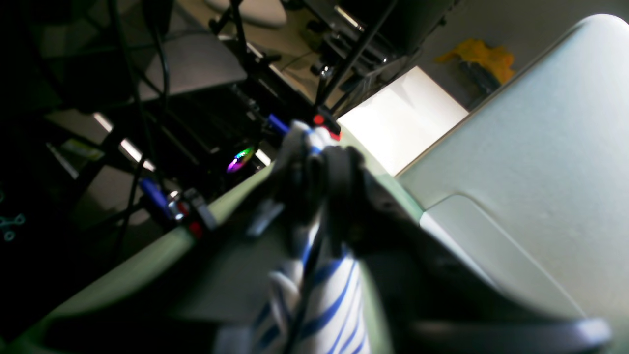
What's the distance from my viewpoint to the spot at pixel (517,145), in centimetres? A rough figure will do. 45 centimetres
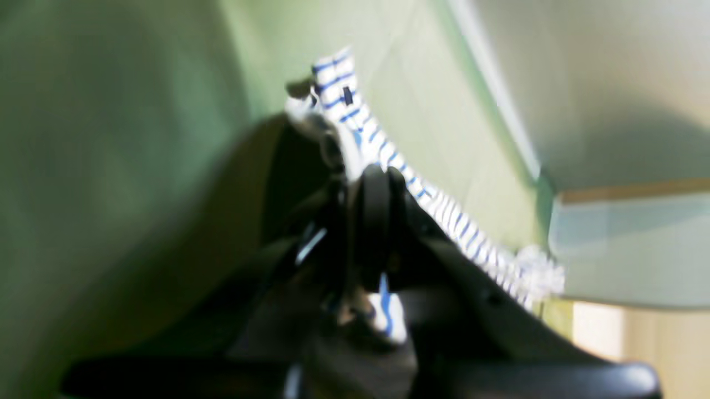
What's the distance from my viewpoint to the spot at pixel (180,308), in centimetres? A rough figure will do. 21 centimetres
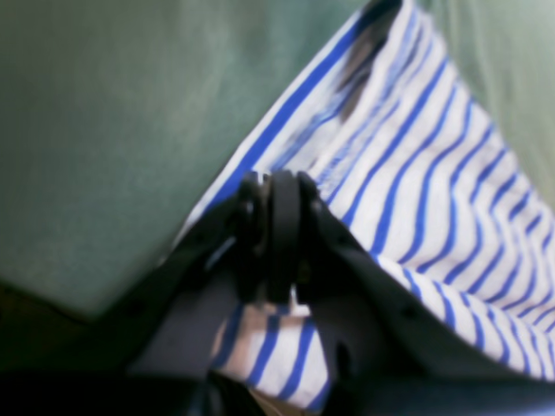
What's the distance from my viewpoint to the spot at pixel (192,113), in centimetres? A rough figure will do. 12 centimetres
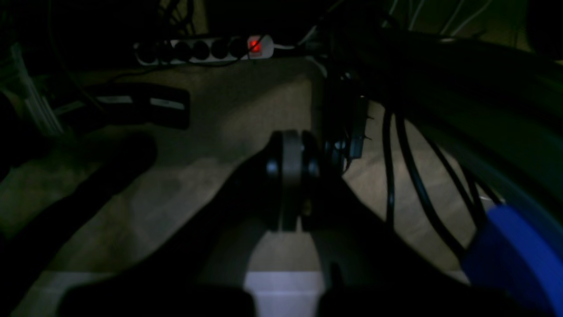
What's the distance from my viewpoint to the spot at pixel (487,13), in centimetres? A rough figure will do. 61 centimetres
